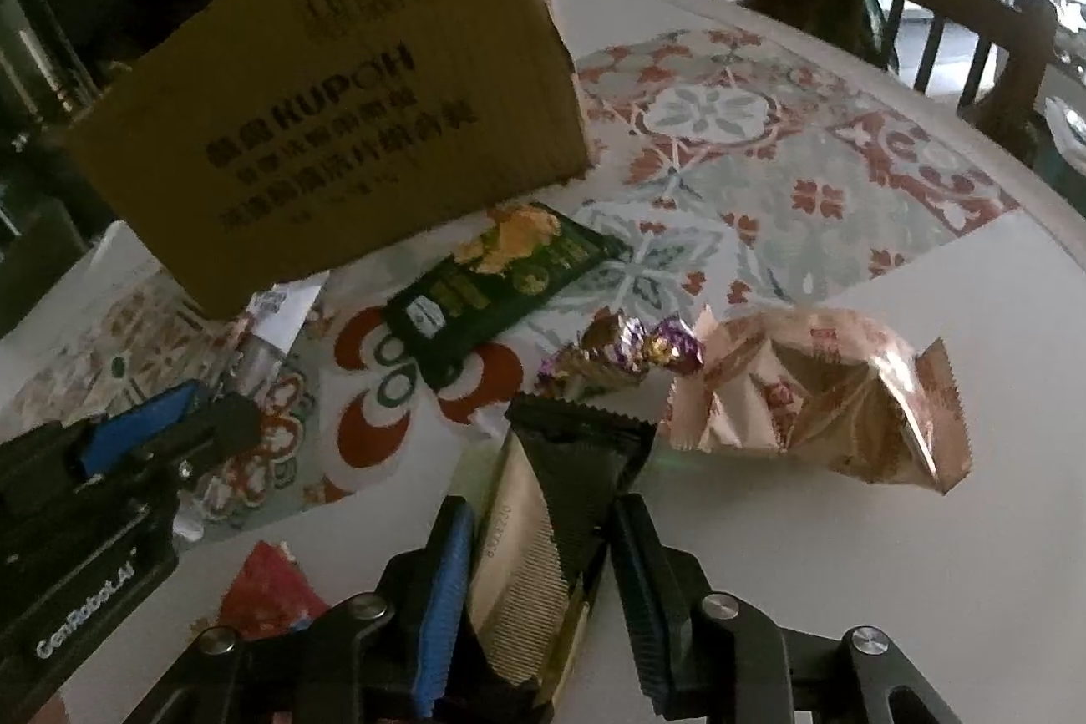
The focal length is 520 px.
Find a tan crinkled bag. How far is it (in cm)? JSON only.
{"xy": [819, 406], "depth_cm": 10.9}
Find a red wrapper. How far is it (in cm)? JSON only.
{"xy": [271, 585], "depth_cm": 13.1}
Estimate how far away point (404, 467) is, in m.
0.168
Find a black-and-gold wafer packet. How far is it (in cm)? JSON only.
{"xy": [547, 548], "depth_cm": 11.2}
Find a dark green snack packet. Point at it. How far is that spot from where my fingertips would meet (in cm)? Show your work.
Where the fingertips would meet: at (546, 512), depth ≈ 12.9 cm
Dark green snack packet: at (501, 297), depth ≈ 18.8 cm
Forward = object depth - fingertip depth = 18.8 - 12.9 = 5.9 cm
Right of the fingertips ≈ -1.6 cm
Down from the fingertips ≈ -6.3 cm
Distance = √(forward² + right² + down²) = √(5.9² + (-1.6)² + (-6.3)²) = 8.8 cm
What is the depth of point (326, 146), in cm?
19.4
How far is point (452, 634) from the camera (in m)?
0.086
